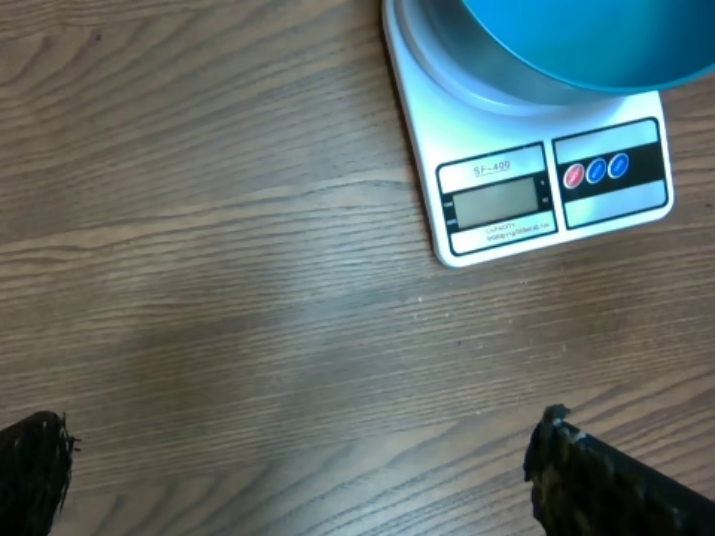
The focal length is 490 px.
1. Which direction in the image, down or up, should the white scale at (547, 176) be moved toward the blue bowl at (609, 45)?
up
2. So in this frame, is the blue bowl at (609, 45) off to the left or the right of the gripper?
right
3. Is the white scale at (547, 176) located left or right of the gripper in the camera view?
right
